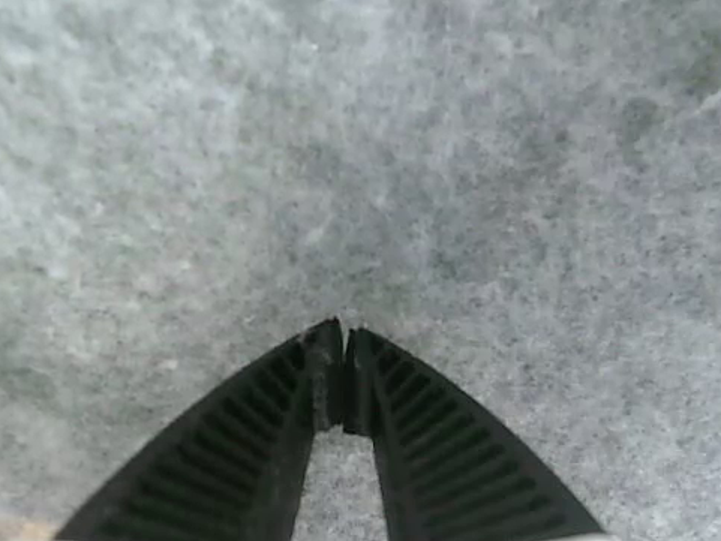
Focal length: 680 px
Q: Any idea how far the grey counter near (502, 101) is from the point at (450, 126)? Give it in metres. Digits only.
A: 0.010
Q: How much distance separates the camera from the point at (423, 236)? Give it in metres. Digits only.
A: 0.121
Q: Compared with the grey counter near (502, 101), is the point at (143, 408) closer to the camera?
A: no
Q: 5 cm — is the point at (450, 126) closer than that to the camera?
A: no
